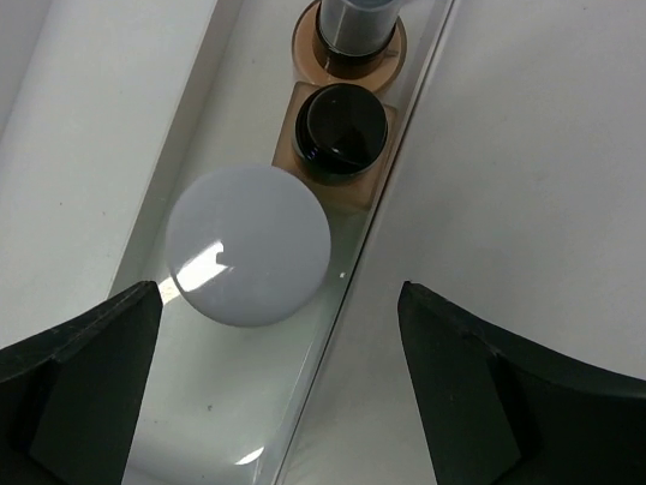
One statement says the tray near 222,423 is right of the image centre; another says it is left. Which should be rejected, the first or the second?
the first
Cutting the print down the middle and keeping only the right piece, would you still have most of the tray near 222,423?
no
